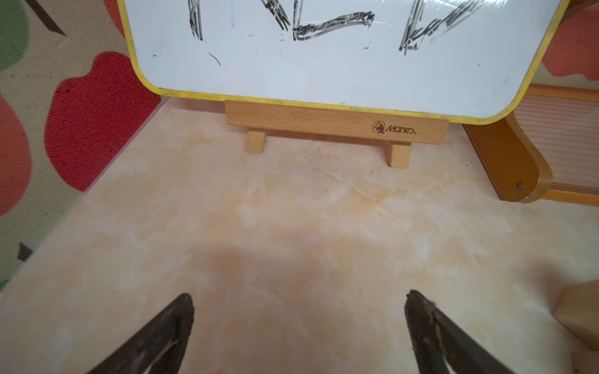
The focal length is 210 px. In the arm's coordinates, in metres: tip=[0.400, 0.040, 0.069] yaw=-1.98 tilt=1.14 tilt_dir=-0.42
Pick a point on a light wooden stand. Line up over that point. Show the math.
Light wooden stand: pixel (404, 130)
Spot straight below the gripper: (293, 321)
Gap right in the image ≈ 0.094 m
Gap up in the image ≈ 0.126 m
Image right, in the arm's axes = (cos(yaw), sin(yaw)) = (cos(-1.98), sin(-1.98)) = (-0.398, -0.917)
Image up, in the arm's axes = (-sin(yaw), cos(yaw)) = (0.917, -0.398)
Move = gap right × image right + gap up × image up = 0.094 × (-0.398, -0.917) + 0.126 × (0.917, -0.398) = (0.078, -0.136) m
Goal = tip + move = (0.400, 0.040) + (0.078, -0.136) = (0.478, -0.096) m
Length of the move = √(0.078² + (-0.136)²) = 0.157 m
Lined up before moving (within 0.02 m)? 0.157 ≥ 0.02, so no
